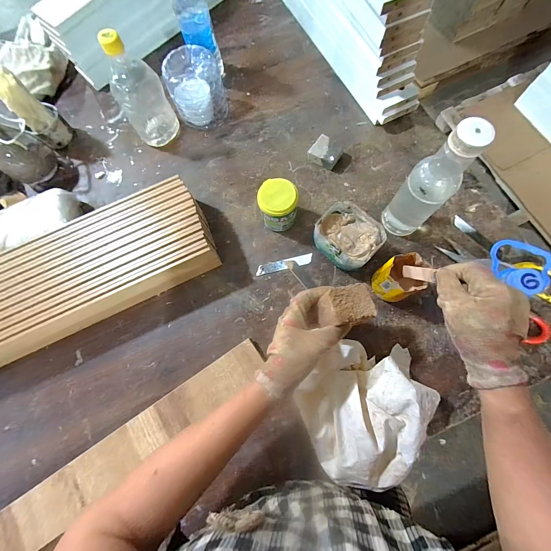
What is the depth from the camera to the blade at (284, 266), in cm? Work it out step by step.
Edge pixels: (256, 271), (312, 257)
Real size across the line of sight ~ 10.3 cm
Apparent size = sqrt((312 - 256)**2 + (271 - 257)**2) = 58 px
Focal length ~ 260 px
Depth = focal length * real size / apparent size = 260 * 10.3 / 58 = 46.2 cm
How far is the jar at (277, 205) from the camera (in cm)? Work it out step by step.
Edge pixels: (278, 177), (278, 232)
Real size across the line of sight ~ 9.5 cm
Apparent size = 232 - 177 = 55 px
Depth = focal length * real size / apparent size = 260 * 9.5 / 55 = 44.9 cm
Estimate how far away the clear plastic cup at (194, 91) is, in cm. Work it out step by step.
Edge pixels: (178, 47), (212, 123)
Real size across the line of sight ~ 16.5 cm
Apparent size = sqrt((212 - 178)**2 + (123 - 47)**2) = 83 px
Depth = focal length * real size / apparent size = 260 * 16.5 / 83 = 51.7 cm
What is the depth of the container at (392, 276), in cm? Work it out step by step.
Edge pixels: (370, 283), (427, 283)
Real size across the line of sight ~ 8.8 cm
Apparent size = 427 - 370 = 57 px
Depth = focal length * real size / apparent size = 260 * 8.8 / 57 = 40.1 cm
